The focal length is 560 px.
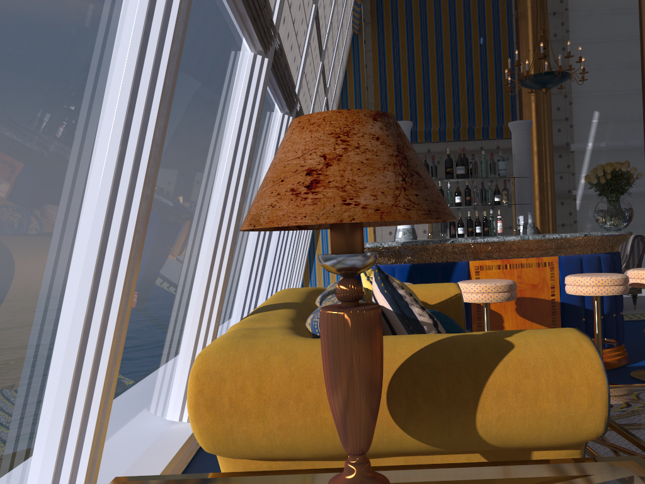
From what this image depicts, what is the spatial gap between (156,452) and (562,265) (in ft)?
10.1

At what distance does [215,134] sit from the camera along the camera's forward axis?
20.7 meters

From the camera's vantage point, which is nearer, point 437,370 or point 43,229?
point 437,370

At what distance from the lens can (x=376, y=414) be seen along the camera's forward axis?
3.75 ft

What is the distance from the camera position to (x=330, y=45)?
696 cm

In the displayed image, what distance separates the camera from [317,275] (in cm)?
1073

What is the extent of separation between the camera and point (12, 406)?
18.0 metres

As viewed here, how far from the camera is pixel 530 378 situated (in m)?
1.28

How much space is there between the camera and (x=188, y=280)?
20.0m

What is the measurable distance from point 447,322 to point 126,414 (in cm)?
136

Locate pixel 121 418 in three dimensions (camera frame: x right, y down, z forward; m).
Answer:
(-0.87, 0.69, 2.28)

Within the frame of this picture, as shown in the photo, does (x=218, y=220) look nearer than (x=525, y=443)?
No

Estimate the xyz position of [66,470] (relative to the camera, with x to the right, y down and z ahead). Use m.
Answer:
(-0.81, 0.67, 1.69)

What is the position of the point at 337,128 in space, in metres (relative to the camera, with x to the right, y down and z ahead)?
(0.01, -0.22, 1.03)

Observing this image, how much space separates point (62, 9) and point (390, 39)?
49.7 feet

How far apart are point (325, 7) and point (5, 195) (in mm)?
16022

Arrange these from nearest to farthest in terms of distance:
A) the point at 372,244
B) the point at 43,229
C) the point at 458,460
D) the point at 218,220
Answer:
the point at 458,460 < the point at 218,220 < the point at 372,244 < the point at 43,229

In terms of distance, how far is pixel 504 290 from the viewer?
11.4 ft

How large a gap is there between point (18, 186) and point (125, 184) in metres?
19.1

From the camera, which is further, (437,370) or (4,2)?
(4,2)

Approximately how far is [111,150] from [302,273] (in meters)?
9.01

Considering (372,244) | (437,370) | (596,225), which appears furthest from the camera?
(596,225)

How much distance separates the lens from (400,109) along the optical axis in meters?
10.5
